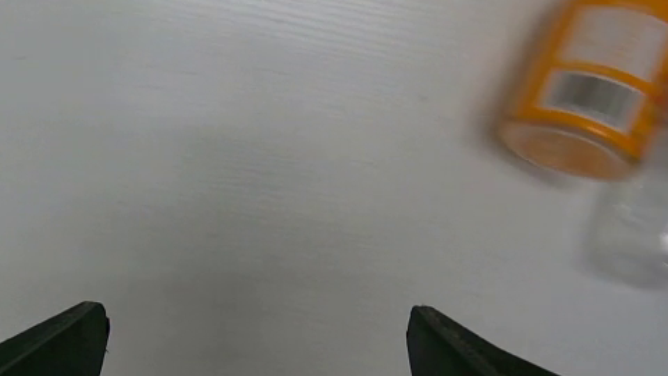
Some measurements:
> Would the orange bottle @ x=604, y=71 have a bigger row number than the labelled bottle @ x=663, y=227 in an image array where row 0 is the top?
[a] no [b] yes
a
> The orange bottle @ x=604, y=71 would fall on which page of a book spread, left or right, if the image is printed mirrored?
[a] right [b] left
b
